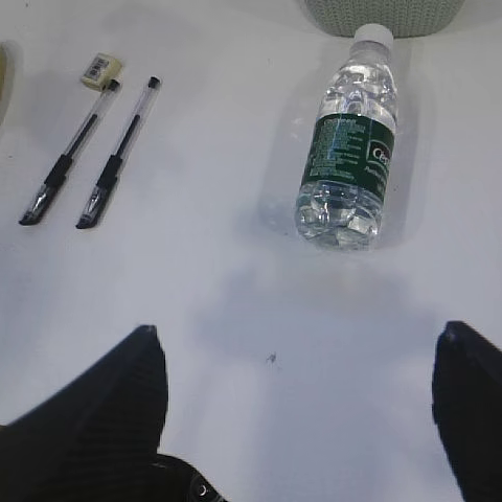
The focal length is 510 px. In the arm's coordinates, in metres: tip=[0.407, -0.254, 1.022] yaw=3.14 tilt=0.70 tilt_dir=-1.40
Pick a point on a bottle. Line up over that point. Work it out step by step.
Bottle: at (349, 158)
Going straight down, the gripper lands at: (343, 359)
Gap right in the picture ≈ 0.011 m
Gap up in the picture ≈ 0.131 m
Picture right, in the arm's axes = (cos(yaw), sin(yaw)) = (cos(3.14), sin(3.14)) = (-1.000, 0.002)
Picture up, in the arm's axes = (-sin(yaw), cos(yaw)) = (-0.002, -1.000)
Move = gap right * picture right + gap up * picture up = 0.011 * (-1.000, 0.002) + 0.131 * (-0.002, -1.000) = (-0.011, -0.131) m
Goal = tip + move = (0.407, -0.254) + (-0.011, -0.131) = (0.396, -0.385) m
Distance to move = sqrt((-0.011)^2 + (-0.131)^2) = 0.131 m
Lined up before the move (within 0.02 m)? 0.131 >= 0.02, so no
